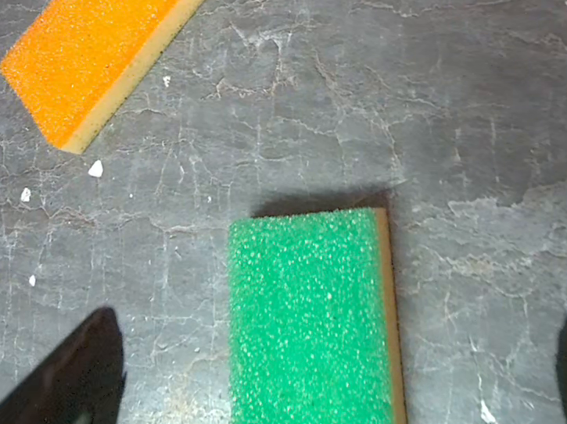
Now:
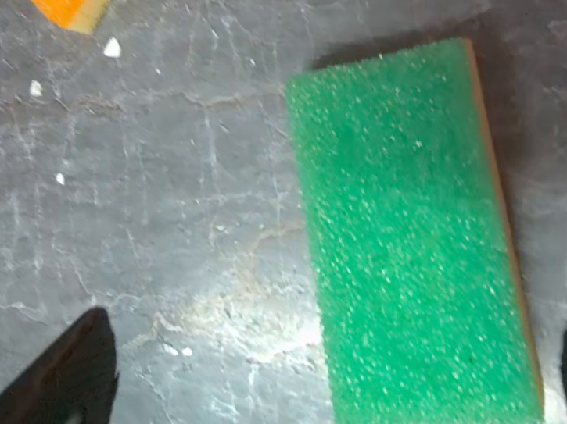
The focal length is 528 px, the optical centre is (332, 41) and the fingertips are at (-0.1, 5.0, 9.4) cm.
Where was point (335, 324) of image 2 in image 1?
out of view
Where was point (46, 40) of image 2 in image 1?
[42, 154]
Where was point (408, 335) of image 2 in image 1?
out of view
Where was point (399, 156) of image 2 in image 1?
[312, 304]
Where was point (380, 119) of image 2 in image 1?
[301, 269]
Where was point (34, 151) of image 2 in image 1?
[14, 252]
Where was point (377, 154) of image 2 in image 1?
[295, 299]
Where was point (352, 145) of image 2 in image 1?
[275, 289]
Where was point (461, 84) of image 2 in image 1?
[369, 248]
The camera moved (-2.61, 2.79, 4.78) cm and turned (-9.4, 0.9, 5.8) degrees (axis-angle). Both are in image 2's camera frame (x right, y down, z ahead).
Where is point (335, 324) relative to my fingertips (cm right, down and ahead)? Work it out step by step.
Match in image 1: out of view, so can't triangulate
Estimated depth ≈ 18.2 cm
Right of the camera ≈ 0.1 cm
Down from the camera ≈ 9.2 cm
Offset = (right, down, depth) - fingertips = (0.1, 9.2, 18.2) - (-0.1, 5.0, 9.4) = (0.2, 4.2, 8.8) cm
Is that point where the fingertips would close? no
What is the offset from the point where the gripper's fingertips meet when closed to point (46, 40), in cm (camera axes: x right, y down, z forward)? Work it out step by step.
Match in image 1: (42, 154)
Lens distortion: small, but non-square pixels can throw off triangulation
Estimated depth ≈ 26.0 cm
Right of the camera = (x - centre x) * depth / focal length = (46 - 332) * 26.0 / 528 = -14.1 cm
Down from the camera = (y - centre y) * depth / focal length = (40 - 41) * 26.0 / 528 = 0.0 cm
Offset = (right, down, depth) - fingertips = (-14.1, 0.0, 26.0) - (-0.1, 5.0, 9.4) = (-14.0, -5.0, 16.6) cm
Is that point where the fingertips would close? no
